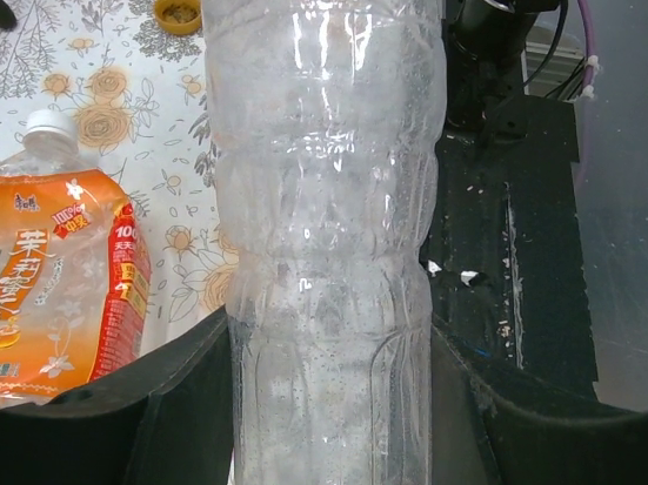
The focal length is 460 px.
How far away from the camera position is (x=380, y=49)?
0.346ft

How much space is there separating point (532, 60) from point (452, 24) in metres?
0.09

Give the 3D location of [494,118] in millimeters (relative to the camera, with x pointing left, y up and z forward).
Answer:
(-141, 103, 380)

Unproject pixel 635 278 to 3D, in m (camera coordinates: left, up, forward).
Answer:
(-0.234, -0.027, 0.337)

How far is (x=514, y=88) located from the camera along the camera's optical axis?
398 millimetres

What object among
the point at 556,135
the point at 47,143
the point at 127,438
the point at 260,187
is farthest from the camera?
the point at 556,135

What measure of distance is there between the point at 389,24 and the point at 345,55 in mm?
14

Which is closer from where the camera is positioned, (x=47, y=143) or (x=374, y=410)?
(x=374, y=410)

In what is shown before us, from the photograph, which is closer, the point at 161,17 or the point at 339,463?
the point at 339,463

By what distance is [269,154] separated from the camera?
105 mm

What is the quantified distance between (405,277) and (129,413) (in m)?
0.07

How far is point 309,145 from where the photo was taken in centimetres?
10.4

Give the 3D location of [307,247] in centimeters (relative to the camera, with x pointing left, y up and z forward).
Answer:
(0.4, -0.1, 10.4)

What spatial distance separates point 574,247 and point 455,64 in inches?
7.31

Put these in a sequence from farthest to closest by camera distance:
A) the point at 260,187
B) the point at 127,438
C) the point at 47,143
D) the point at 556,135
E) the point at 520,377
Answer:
the point at 556,135 → the point at 47,143 → the point at 260,187 → the point at 520,377 → the point at 127,438

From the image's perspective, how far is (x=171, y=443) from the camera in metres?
0.08

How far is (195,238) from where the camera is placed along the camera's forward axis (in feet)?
1.06

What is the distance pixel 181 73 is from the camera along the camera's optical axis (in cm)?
38.4

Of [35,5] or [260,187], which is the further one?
[35,5]

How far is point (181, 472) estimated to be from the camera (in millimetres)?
84

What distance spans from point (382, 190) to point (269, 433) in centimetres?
6.3

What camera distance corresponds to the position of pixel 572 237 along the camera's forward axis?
1.137 feet

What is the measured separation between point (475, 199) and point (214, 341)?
0.29 m
